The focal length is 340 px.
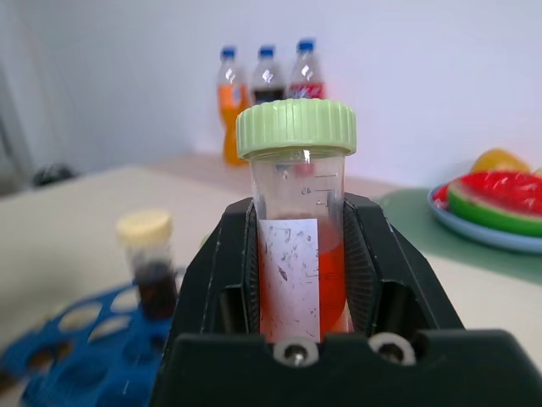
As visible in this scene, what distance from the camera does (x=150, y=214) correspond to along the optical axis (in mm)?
217

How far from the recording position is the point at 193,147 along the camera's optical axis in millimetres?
917

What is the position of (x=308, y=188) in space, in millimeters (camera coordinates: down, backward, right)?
(-4, -81, 10)

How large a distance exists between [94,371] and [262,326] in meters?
0.17

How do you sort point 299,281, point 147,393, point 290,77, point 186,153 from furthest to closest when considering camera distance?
point 186,153
point 290,77
point 147,393
point 299,281

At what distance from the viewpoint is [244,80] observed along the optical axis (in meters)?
0.71

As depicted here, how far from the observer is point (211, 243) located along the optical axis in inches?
3.01

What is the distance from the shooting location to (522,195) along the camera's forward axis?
1.266ft

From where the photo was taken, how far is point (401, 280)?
0.208ft

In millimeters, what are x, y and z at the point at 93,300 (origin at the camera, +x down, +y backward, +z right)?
(75, -258, -136)

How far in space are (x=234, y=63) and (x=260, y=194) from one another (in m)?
0.69

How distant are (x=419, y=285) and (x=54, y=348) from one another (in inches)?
9.61

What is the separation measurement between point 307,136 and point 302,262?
3.0 cm

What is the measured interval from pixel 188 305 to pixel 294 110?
47 mm

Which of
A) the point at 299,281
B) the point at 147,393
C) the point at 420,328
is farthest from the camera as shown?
the point at 147,393

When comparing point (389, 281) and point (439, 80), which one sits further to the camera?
point (439, 80)

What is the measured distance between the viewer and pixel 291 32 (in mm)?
627

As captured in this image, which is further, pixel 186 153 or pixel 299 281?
pixel 186 153

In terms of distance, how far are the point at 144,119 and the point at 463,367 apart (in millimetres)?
1086

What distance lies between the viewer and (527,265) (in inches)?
13.60

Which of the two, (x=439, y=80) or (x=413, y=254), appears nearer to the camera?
(x=413, y=254)

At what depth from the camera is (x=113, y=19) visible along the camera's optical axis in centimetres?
94.3

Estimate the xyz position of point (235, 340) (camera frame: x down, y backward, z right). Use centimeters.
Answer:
(2.4, -5.9, -0.6)
